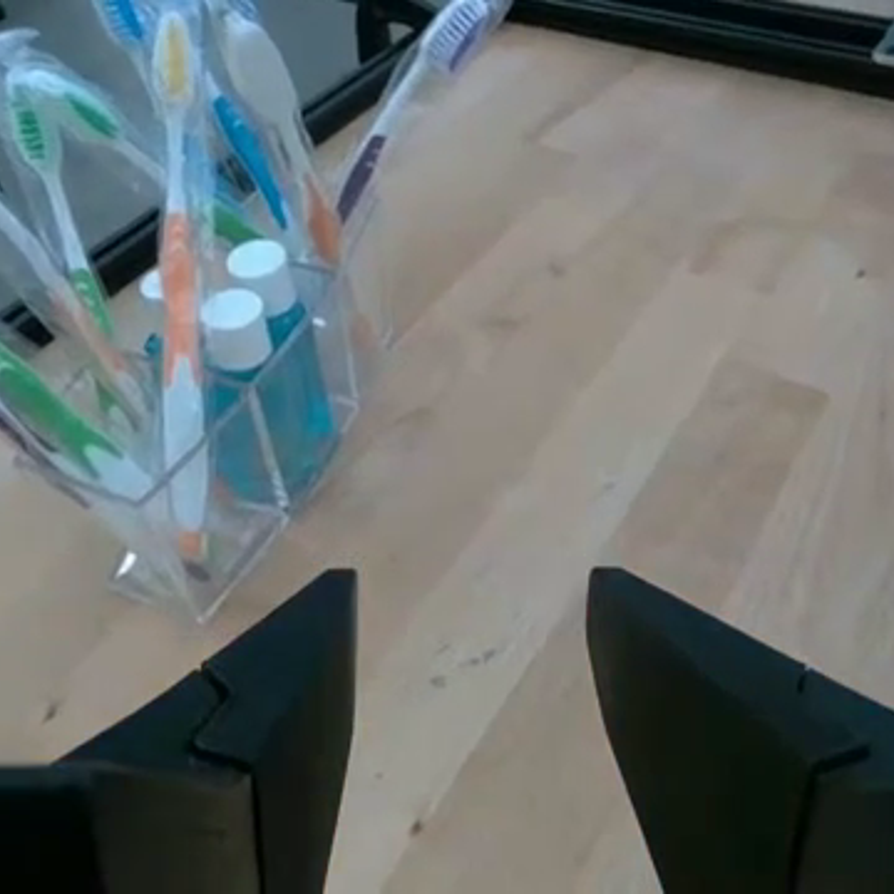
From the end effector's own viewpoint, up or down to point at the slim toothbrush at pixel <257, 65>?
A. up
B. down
A
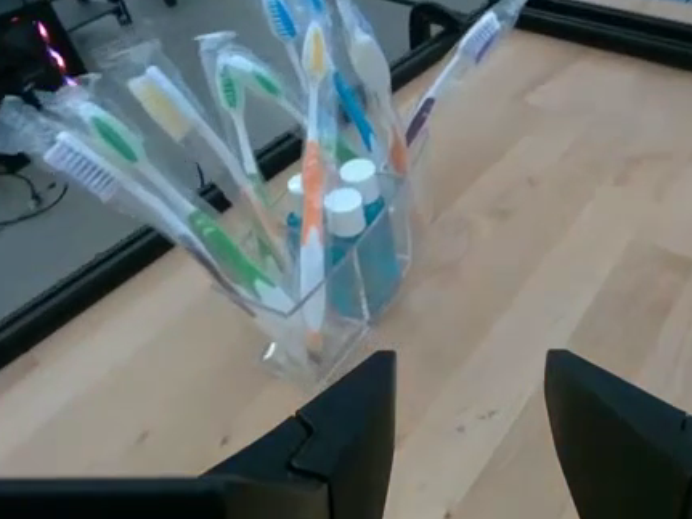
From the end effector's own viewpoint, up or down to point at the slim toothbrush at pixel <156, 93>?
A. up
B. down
A
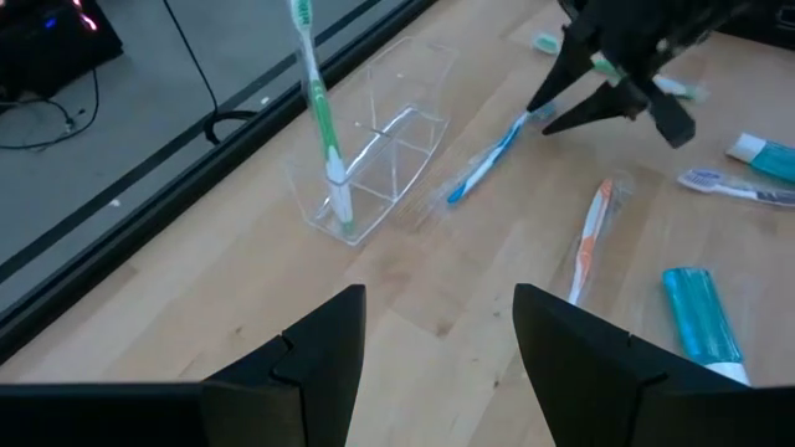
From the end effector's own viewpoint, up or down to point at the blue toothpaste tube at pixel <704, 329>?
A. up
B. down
B
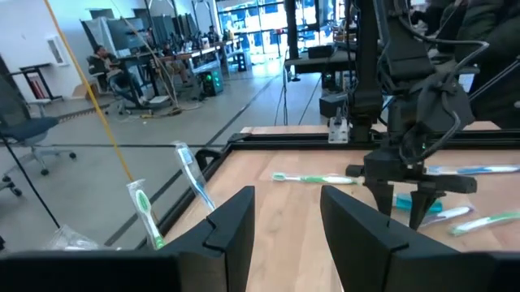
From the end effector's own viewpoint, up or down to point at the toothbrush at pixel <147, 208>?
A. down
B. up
A
